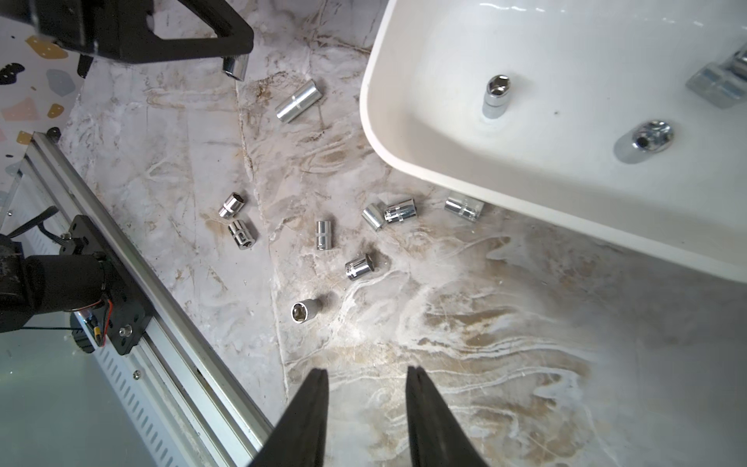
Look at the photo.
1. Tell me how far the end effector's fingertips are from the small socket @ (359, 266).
12.6 centimeters.
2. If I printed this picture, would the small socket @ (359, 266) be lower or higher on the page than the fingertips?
Higher.
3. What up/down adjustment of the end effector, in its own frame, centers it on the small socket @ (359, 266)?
Down: 3.4 centimeters.
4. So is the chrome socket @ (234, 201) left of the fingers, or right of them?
Left.
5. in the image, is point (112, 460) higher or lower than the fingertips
Lower.
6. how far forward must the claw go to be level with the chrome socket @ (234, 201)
19.2 centimeters.
